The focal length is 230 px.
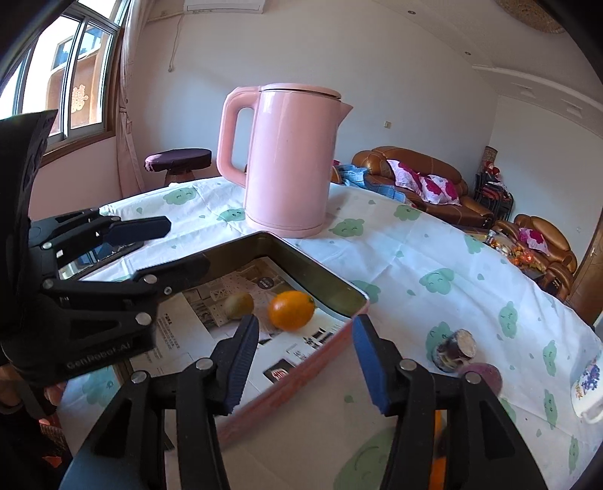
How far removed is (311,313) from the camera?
7.73 inches

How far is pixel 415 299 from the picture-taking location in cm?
27.2

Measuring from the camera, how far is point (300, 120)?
26.5cm

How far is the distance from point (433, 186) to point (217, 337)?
2.77 m

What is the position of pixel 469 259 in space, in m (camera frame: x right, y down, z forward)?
(0.269, -0.001, 0.309)

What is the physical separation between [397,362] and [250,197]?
13.05 inches

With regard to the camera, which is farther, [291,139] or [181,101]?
[181,101]

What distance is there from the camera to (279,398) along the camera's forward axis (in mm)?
133

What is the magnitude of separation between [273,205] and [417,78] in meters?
3.24

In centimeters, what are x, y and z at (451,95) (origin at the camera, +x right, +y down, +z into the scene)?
(219.1, -243.5, 225.8)

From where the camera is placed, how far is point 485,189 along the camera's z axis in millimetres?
2809

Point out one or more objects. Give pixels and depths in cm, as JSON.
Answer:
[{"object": "tablecloth", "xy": [407, 241], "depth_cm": 35.3}, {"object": "metal tin", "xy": [320, 281], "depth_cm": 23.1}, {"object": "kiwi", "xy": [238, 305], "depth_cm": 19.6}]

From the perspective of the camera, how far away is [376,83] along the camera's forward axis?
202.7cm

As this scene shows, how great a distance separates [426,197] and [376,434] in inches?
100.28

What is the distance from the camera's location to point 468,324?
239 mm

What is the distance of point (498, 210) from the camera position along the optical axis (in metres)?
2.64

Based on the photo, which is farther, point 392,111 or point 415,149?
point 415,149

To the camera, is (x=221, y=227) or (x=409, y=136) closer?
(x=221, y=227)
